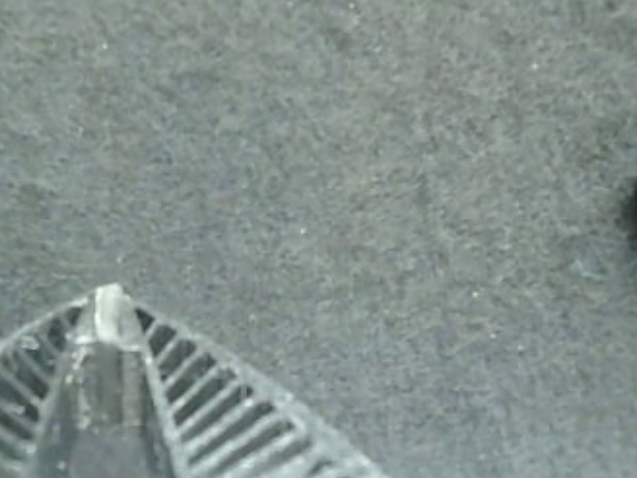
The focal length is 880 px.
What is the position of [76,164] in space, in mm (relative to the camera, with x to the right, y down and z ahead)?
(-39, -12, 137)

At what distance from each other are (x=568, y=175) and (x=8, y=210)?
0.306 ft

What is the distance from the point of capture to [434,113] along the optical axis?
0.152 meters

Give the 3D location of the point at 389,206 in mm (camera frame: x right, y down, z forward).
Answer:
(12, -5, 149)

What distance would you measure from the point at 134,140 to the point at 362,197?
3.9 cm

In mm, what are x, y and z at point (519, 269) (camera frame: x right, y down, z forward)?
(33, 5, 154)

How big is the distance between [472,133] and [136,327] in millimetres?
68

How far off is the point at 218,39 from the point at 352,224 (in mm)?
38

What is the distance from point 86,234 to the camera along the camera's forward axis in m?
0.137

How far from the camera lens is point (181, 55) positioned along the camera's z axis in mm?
142

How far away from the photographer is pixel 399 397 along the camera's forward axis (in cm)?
14.9

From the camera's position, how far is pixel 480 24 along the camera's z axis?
0.154 meters

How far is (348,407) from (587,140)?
0.199 feet

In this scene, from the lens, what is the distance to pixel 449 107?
0.152m

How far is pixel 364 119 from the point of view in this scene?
14.9 centimetres

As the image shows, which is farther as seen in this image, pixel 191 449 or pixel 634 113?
pixel 634 113

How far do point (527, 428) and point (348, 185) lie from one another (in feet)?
0.161

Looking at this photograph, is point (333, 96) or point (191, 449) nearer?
point (191, 449)

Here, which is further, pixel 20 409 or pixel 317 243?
pixel 317 243

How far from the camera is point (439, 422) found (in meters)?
0.150

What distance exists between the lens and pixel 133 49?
14.0 centimetres
